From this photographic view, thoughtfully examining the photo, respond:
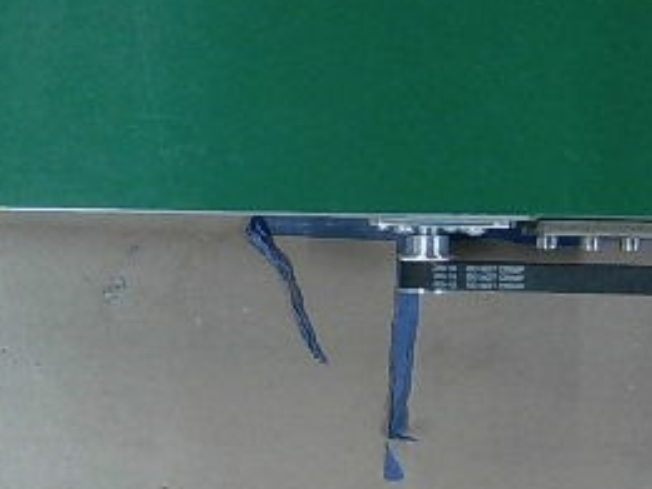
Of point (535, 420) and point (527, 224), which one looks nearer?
point (527, 224)

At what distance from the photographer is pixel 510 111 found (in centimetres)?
40.1

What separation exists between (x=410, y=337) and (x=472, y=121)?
10.8 centimetres

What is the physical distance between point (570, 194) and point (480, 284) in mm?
46

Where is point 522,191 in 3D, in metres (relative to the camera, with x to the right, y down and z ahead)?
(0.066, -0.018, 0.400)

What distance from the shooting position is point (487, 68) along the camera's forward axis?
40.1 centimetres

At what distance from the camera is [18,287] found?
46.3cm

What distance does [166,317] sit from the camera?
0.47 meters

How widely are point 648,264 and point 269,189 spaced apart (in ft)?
0.43

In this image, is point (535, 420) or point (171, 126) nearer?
point (171, 126)

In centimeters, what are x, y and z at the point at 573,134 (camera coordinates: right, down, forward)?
(8.3, -3.7, 40.2)

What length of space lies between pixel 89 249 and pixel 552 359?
191 millimetres

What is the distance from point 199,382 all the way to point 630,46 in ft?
0.68

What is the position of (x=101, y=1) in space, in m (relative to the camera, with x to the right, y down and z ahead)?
(-0.076, -0.083, 0.394)

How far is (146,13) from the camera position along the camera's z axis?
0.40 m

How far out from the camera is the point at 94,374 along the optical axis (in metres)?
0.47

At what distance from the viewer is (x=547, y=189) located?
40.1 cm

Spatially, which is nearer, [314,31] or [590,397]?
[314,31]

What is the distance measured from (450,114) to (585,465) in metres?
0.17

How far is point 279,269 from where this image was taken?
1.539 feet

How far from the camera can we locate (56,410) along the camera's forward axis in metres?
0.47
